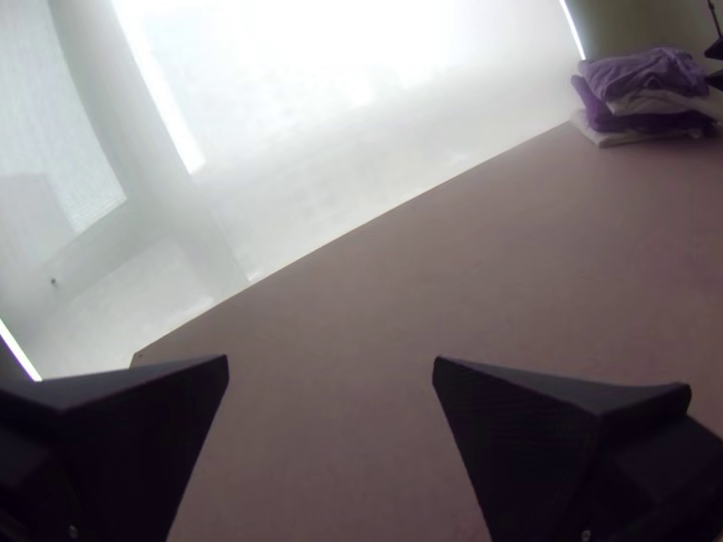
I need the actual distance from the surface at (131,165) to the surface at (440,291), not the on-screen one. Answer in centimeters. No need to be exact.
About 58 centimeters.
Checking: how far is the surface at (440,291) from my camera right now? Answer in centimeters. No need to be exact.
Somewhere near 30 centimeters.
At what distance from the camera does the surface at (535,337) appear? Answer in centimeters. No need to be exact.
21 centimeters.
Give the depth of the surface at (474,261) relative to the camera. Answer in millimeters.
312 millimeters, roughly.
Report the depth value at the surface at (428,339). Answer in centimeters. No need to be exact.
Depth: 25 centimeters.
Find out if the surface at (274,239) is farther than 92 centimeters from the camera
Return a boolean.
False
